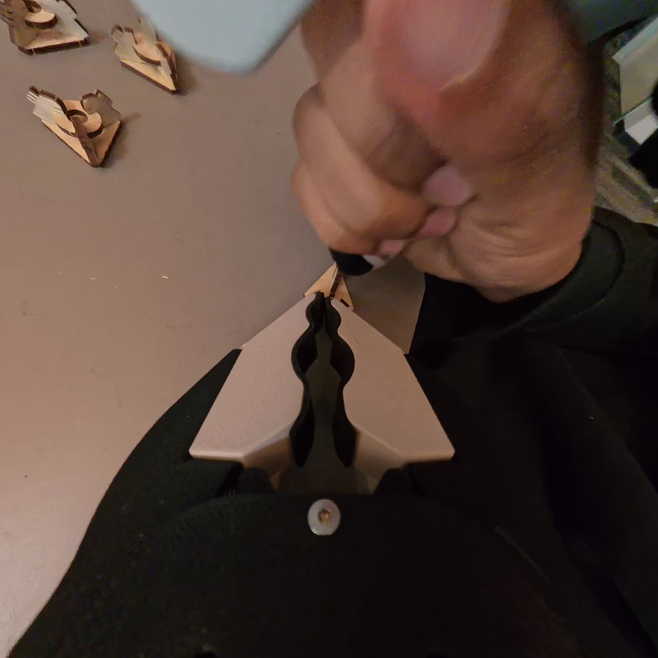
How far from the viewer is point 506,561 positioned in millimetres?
45

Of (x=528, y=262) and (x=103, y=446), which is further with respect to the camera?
(x=103, y=446)

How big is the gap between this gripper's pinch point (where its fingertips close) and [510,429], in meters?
0.137

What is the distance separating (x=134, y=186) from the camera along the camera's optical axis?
0.136 meters

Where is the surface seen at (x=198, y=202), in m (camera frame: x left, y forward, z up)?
(0.069, 0.145, 0.067)

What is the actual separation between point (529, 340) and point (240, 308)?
0.197 metres

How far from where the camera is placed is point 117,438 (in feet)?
0.365

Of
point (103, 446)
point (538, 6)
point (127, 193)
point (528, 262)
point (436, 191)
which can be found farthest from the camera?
point (127, 193)

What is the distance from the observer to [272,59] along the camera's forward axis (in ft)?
0.605

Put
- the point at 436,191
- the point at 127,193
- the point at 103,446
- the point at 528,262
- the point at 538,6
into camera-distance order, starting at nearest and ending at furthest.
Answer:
the point at 538,6 → the point at 436,191 → the point at 528,262 → the point at 103,446 → the point at 127,193

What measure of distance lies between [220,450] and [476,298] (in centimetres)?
18.2

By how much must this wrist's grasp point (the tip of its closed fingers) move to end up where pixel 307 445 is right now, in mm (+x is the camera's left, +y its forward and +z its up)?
(10, -21, -70)

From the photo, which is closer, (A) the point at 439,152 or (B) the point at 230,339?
(A) the point at 439,152

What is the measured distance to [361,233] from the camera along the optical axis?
0.079 metres

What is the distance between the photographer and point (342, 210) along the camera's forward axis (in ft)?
0.244

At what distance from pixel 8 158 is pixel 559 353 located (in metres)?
0.312

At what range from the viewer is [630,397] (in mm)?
164

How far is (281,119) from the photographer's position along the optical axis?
17.6 cm

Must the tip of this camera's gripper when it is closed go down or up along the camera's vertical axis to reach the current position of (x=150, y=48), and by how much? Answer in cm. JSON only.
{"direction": "up", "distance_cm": 12.8}

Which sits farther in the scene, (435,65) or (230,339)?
(230,339)

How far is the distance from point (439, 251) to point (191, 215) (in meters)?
0.123

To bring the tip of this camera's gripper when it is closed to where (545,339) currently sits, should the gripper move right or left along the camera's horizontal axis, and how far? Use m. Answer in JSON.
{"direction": "right", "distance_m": 0.146}

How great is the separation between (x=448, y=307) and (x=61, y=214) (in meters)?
0.214

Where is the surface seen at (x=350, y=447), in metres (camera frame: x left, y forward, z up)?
(-0.006, 0.076, -0.033)

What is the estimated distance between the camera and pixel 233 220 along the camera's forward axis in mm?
150

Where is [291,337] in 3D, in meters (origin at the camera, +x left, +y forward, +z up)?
(0.014, 0.103, -0.003)

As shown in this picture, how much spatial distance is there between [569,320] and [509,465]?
0.402 feet
